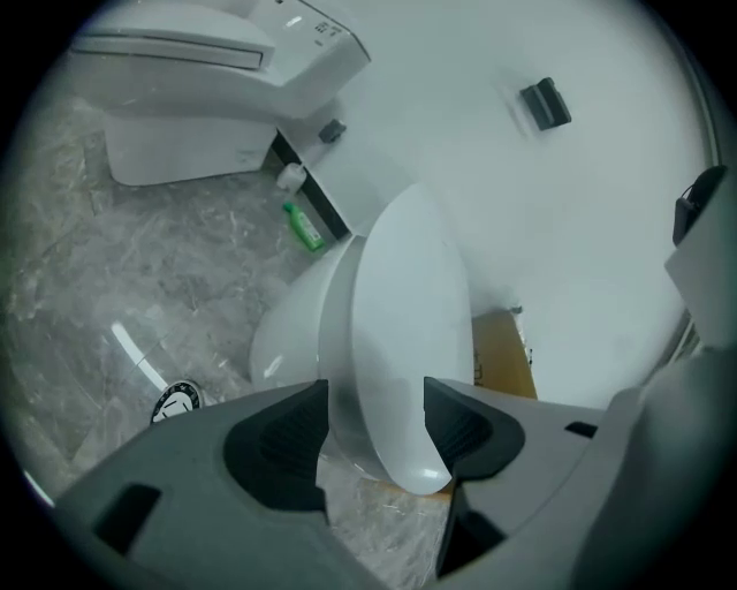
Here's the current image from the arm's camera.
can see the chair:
No
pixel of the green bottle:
column 305, row 228
